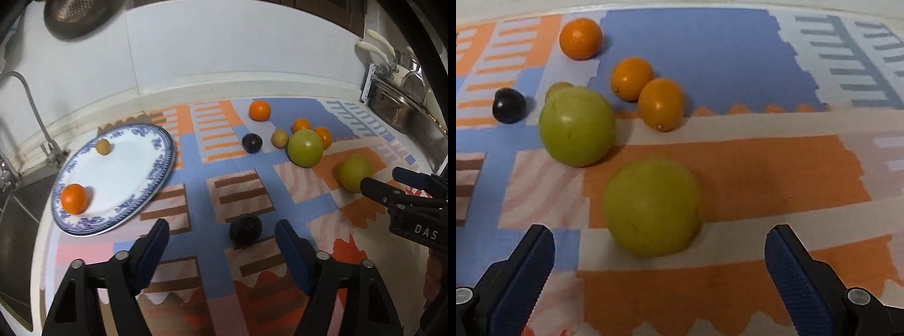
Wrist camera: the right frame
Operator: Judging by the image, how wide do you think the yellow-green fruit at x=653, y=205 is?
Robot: 44mm
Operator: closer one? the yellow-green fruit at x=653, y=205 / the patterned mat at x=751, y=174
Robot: the yellow-green fruit
